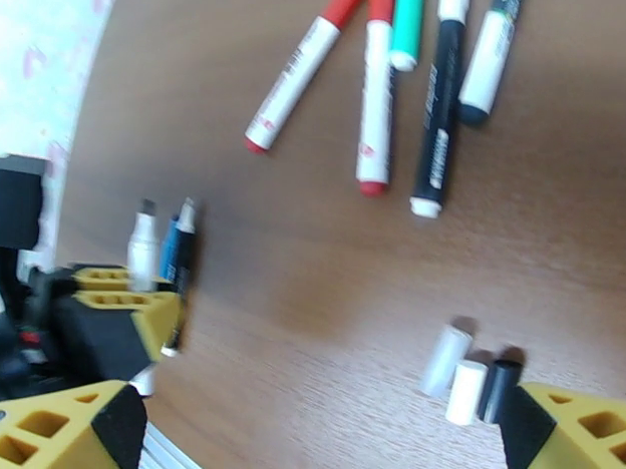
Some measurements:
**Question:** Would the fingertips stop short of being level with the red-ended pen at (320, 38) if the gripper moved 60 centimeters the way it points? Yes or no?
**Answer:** no

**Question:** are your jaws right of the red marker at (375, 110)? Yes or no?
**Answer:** no

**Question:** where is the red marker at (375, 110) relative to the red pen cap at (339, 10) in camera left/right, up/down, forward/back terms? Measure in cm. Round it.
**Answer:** 2 centimeters right, 8 centimeters down and 3 centimeters back

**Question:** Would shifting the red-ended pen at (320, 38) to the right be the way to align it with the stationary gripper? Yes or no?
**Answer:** yes

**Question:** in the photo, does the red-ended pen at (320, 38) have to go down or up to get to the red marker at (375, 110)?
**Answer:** down

